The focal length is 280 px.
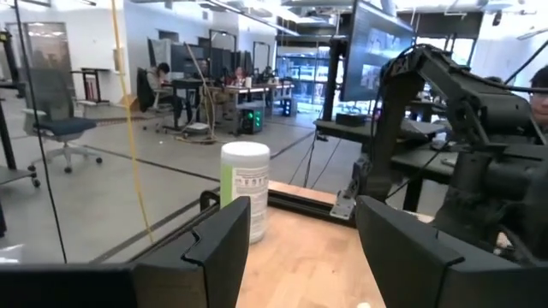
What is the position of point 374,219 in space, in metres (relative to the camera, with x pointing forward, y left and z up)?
(0.088, -0.031, -0.020)

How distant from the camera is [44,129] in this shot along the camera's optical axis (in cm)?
277.8

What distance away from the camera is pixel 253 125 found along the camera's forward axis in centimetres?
502.1

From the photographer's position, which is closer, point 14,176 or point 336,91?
point 336,91

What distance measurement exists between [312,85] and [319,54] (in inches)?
25.01

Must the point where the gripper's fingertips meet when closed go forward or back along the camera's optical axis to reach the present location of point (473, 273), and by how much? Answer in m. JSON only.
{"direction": "back", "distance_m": 0.059}

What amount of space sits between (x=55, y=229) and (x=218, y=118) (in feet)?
10.978

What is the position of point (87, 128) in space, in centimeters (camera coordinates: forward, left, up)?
(307.1, 210.6, 31.3)

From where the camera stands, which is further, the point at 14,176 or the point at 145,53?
the point at 145,53

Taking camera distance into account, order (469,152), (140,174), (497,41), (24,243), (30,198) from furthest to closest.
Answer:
(497,41) > (140,174) > (30,198) > (24,243) > (469,152)

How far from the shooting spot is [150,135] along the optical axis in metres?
4.603

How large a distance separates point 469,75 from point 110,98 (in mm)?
6512

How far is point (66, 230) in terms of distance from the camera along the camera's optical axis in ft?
6.575

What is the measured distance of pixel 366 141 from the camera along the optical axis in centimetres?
121.5

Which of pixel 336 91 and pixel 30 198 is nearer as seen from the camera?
pixel 336 91

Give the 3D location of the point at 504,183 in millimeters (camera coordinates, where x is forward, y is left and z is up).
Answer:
(291, -243, -28)

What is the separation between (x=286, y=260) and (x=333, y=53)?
104.9cm

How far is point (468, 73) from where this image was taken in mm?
386

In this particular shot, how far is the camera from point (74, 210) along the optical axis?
7.467 feet

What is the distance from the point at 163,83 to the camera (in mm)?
4618

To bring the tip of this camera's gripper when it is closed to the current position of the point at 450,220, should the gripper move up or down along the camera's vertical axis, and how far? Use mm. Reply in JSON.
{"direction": "down", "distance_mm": 59}

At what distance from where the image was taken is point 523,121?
0.321 meters

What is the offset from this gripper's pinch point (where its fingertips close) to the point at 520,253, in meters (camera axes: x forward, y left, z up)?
(0.188, -0.255, -0.086)

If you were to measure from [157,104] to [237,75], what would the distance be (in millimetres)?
1509

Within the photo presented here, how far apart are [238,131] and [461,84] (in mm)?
4714

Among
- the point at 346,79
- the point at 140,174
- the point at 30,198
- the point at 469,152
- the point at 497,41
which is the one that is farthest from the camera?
the point at 497,41

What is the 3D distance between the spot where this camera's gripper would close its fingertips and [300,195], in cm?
76.6
